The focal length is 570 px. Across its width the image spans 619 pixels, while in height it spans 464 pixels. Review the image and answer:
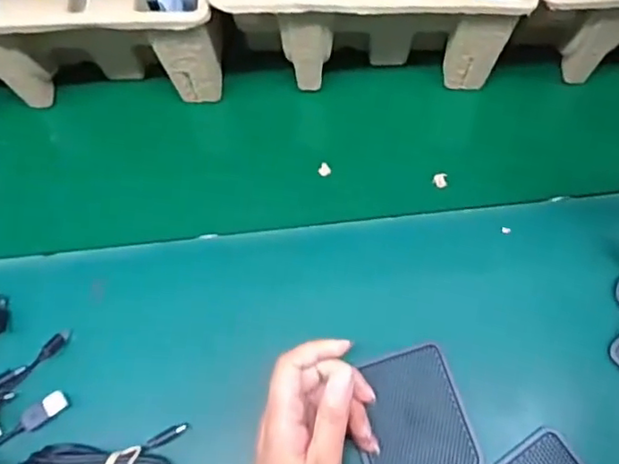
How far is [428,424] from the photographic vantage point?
388mm

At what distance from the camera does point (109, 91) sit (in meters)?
0.528

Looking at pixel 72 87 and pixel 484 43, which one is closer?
pixel 484 43

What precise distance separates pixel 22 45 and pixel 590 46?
422mm

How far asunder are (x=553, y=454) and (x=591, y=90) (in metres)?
0.322

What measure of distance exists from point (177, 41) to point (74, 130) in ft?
0.531

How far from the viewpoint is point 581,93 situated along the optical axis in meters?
0.509

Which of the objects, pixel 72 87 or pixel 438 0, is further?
pixel 72 87

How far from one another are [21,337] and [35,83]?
0.665 ft

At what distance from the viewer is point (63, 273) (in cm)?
43.7

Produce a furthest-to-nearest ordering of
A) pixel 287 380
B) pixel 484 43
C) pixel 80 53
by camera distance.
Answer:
pixel 80 53
pixel 484 43
pixel 287 380

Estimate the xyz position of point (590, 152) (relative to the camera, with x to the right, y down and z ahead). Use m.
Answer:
(0.260, -0.074, 0.516)

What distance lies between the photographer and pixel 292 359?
0.348 metres

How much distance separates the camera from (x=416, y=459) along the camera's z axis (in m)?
0.378

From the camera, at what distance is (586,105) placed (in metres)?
0.511

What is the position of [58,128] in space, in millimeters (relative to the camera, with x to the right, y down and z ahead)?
(-215, -88, 528)

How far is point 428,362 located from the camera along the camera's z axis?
40.3cm

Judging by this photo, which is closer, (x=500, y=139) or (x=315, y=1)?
(x=315, y=1)

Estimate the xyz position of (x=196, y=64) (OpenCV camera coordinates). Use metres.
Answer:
(-0.084, -0.125, 0.454)

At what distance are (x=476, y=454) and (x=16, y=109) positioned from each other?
457 millimetres

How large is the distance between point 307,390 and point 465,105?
31.1cm

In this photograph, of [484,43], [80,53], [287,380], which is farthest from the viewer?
[80,53]

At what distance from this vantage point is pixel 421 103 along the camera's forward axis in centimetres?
53.5
